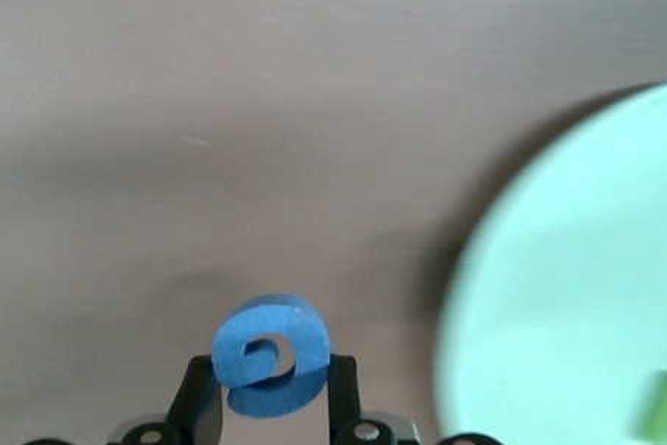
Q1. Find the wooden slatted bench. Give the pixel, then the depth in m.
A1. no wooden slatted bench in view

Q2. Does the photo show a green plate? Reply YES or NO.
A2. YES

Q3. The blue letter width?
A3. 0.031 m

